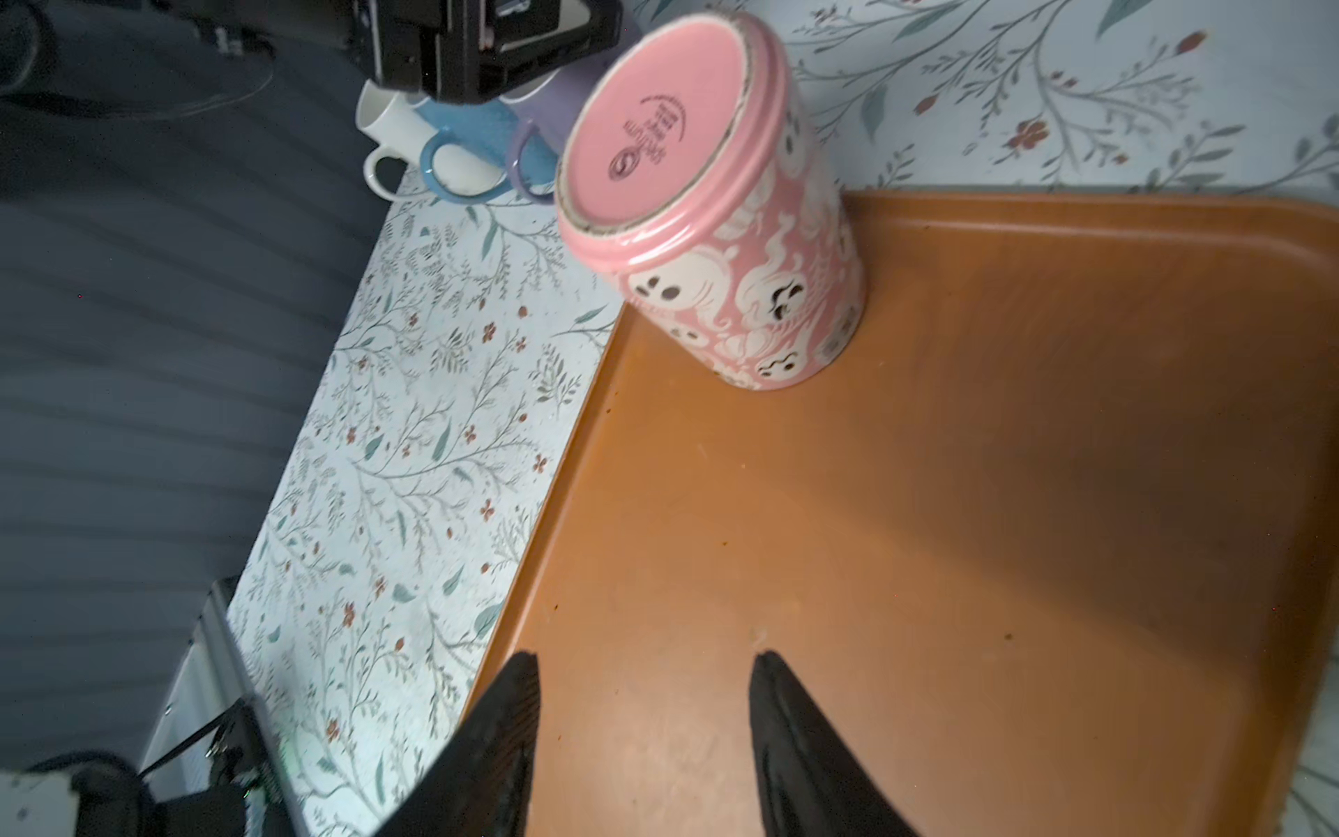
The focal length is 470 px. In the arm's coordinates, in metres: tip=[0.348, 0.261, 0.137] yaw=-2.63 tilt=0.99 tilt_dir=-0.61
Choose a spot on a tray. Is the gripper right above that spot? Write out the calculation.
Tray: at (1020, 524)
Where the gripper would land: (808, 640)
Offset right in the image ≈ 0.077 m
Offset up in the image ≈ 0.036 m
Image right, in the arm's axes = (cos(yaw), sin(yaw)) = (cos(-2.63), sin(-2.63)) = (-0.872, -0.490)
Image up, in the arm's axes = (-sin(yaw), cos(yaw)) = (0.490, -0.872)
Move = offset right * image right + offset up * image up = 0.077 * (-0.872, -0.490) + 0.036 * (0.490, -0.872) = (-0.050, -0.069) m
Goal = tip + move = (0.348, 0.261) + (-0.050, -0.069) = (0.298, 0.192) m
Length of the move = sqrt((-0.050)^2 + (-0.069)^2) = 0.085 m
Lined up (within 0.02 m)? 0.085 >= 0.02, so no
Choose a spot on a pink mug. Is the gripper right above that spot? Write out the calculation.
Pink mug: at (699, 201)
Where the gripper would land: (808, 640)
Offset right in the image ≈ 0.018 m (measured parallel to the ground, though from here the point appears left of the landing spot)
Offset up in the image ≈ 0.108 m
Image right, in the arm's axes = (cos(yaw), sin(yaw)) = (cos(-2.63), sin(-2.63)) = (-0.872, -0.490)
Image up, in the arm's axes = (-sin(yaw), cos(yaw)) = (0.490, -0.872)
Move = offset right * image right + offset up * image up = 0.018 * (-0.872, -0.490) + 0.108 * (0.490, -0.872) = (0.037, -0.103) m
Goal = tip + move = (0.348, 0.261) + (0.037, -0.103) = (0.385, 0.158) m
Length of the move = sqrt(0.037^2 + (-0.103)^2) = 0.109 m
Lined up (within 0.02 m)? 0.109 >= 0.02, so no
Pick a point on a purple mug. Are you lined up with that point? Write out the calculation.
Purple mug: at (546, 102)
Where the gripper would land: (808, 640)
Offset right in the image ≈ -0.091 m
Offset up in the image ≈ 0.265 m
Image right, in the arm's axes = (cos(yaw), sin(yaw)) = (cos(-2.63), sin(-2.63)) = (-0.872, -0.490)
Image up, in the arm's axes = (-sin(yaw), cos(yaw)) = (0.490, -0.872)
Move = offset right * image right + offset up * image up = -0.091 * (-0.872, -0.490) + 0.265 * (0.490, -0.872) = (0.209, -0.186) m
Goal = tip + move = (0.348, 0.261) + (0.209, -0.186) = (0.557, 0.075) m
Length of the move = sqrt(0.209^2 + (-0.186)^2) = 0.280 m
Lined up (within 0.02 m)? 0.280 >= 0.02, so no
